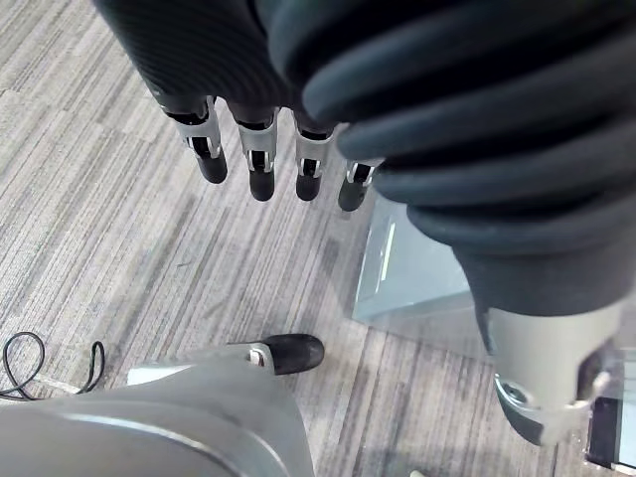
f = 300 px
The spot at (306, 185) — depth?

about 16.3cm

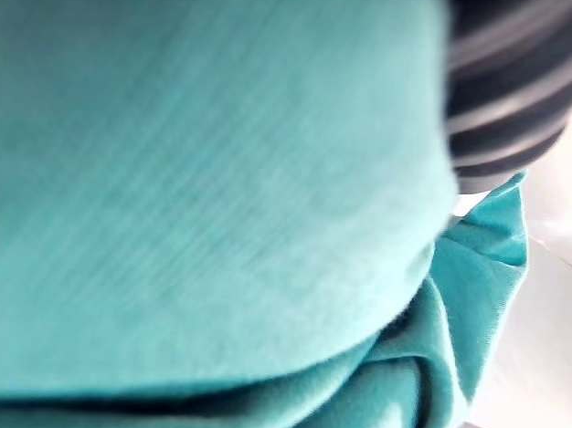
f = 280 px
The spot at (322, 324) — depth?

about 5.2cm

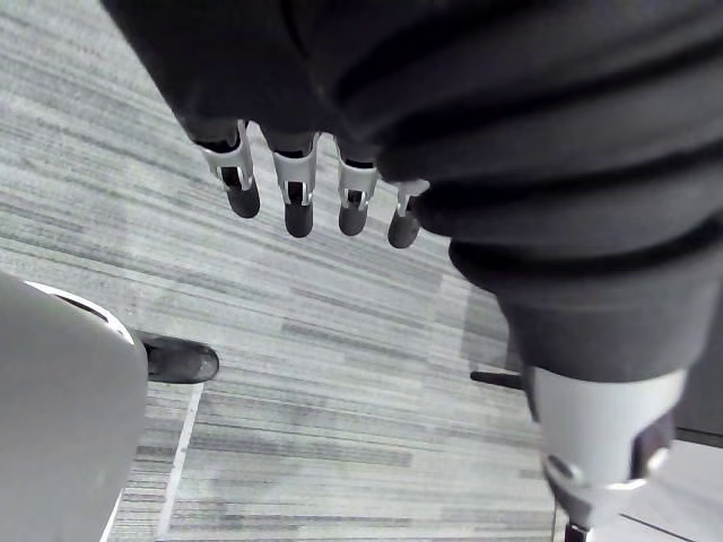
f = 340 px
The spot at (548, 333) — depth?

about 7.5cm

